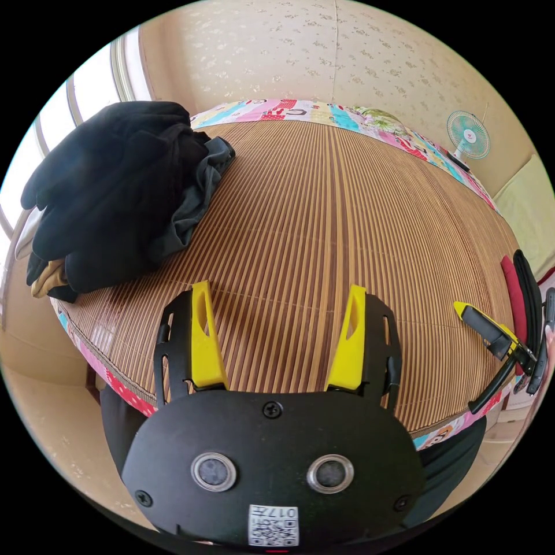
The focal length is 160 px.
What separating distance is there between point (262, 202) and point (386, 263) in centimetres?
18.9

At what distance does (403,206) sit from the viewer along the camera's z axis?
226 millimetres

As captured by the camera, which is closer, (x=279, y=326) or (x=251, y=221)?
(x=279, y=326)

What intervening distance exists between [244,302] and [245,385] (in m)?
0.080

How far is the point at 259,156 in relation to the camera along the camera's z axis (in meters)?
0.294

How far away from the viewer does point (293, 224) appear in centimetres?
20.3

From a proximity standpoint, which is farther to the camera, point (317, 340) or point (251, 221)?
point (251, 221)

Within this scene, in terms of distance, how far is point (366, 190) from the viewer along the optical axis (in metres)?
0.239

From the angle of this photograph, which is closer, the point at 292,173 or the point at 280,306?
the point at 280,306

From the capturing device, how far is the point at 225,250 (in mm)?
190

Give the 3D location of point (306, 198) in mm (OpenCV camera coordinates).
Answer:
(39, -129, 226)

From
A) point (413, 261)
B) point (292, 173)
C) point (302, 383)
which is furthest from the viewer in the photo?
point (292, 173)

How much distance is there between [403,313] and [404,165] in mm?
477

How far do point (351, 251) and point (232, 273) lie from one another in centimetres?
14.2

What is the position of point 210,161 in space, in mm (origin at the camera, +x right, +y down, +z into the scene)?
(-120, -210, 220)

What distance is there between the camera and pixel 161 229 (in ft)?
0.528

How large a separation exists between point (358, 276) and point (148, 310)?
253 millimetres

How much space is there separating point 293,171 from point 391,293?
26.2 centimetres

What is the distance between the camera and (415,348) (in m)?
0.130

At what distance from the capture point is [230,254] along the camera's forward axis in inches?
7.38

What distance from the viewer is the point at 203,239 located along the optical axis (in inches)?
7.87

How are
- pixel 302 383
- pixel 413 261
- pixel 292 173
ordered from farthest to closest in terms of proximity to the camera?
pixel 292 173 → pixel 413 261 → pixel 302 383

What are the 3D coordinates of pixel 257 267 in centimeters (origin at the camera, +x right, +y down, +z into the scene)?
(-2.5, -1.8, 17.8)
